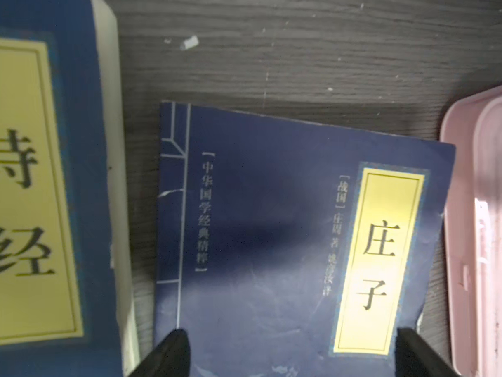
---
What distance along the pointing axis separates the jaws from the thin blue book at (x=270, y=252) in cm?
It's 4.0 centimeters.
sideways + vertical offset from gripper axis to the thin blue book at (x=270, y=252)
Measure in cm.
It needs 0.7 centimeters to the left and 0.6 centimeters up.
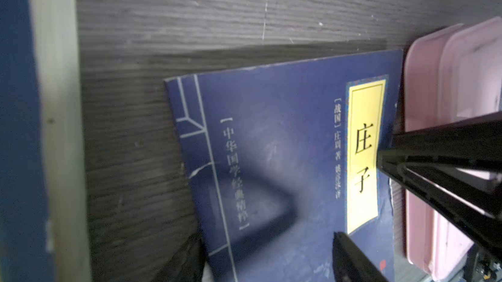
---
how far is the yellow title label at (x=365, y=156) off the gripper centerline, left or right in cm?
Around 6.2 centimeters to the right.
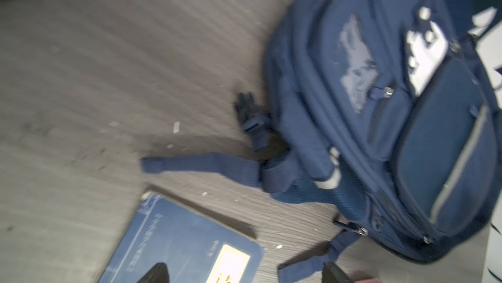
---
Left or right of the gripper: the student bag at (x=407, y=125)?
It's right for the student bag at (x=407, y=125).
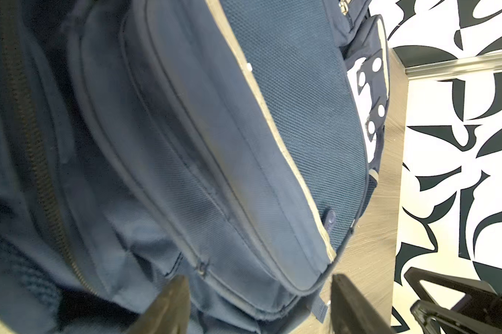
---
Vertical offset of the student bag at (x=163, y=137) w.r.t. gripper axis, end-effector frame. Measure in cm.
Nudge it 4.3 centimeters up.
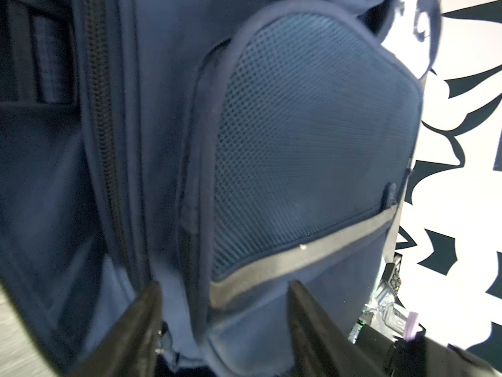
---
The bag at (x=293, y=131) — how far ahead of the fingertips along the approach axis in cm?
The bag at (x=293, y=131) is 3.1 centimeters ahead.
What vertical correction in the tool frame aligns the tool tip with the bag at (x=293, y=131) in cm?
Approximately 5.8 centimeters up.
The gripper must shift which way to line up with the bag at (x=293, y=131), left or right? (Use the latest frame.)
Right!
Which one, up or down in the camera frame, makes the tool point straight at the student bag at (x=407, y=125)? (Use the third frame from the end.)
Direction: up.
